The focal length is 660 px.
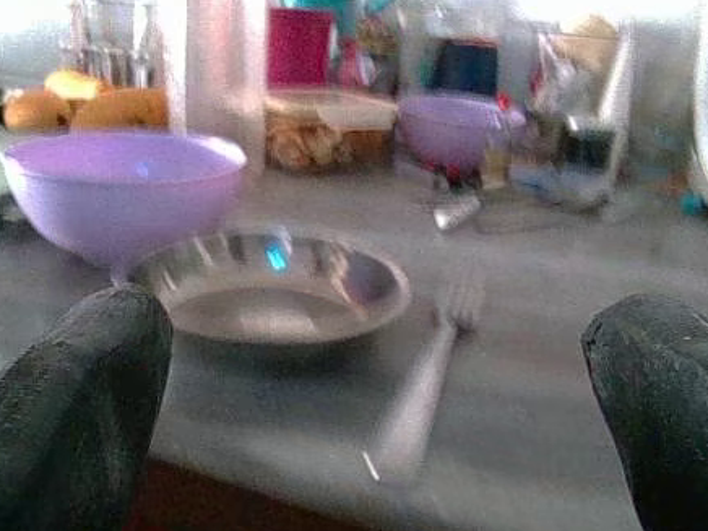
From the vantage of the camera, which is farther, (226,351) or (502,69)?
(502,69)

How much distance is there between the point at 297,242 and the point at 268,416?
5.37 inches

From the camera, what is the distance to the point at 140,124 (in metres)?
0.70

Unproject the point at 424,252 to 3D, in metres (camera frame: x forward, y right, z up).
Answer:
(0.482, 0.051, 0.009)

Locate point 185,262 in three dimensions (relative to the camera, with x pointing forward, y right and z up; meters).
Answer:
(0.353, -0.091, 0.002)

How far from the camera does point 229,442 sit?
256 millimetres

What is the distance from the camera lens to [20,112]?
0.68m

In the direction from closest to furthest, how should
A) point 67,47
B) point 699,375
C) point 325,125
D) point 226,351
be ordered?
point 699,375 < point 226,351 < point 325,125 < point 67,47

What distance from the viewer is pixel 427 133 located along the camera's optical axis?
696 mm

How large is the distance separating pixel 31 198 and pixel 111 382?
323 millimetres

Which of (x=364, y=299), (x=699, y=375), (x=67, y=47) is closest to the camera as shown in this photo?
(x=699, y=375)

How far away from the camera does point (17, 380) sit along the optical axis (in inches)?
2.60

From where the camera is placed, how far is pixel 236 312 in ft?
1.11

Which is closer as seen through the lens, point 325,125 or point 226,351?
point 226,351

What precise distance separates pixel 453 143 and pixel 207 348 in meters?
0.45

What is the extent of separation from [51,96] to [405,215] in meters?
0.41

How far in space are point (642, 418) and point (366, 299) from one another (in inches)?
10.69

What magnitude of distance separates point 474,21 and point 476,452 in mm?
697

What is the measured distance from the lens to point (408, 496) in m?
0.24

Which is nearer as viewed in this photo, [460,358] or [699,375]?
[699,375]

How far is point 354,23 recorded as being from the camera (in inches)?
33.60

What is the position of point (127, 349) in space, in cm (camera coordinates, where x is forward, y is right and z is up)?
(8.0, -2.8, -1.0)

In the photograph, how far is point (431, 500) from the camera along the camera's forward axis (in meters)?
0.23
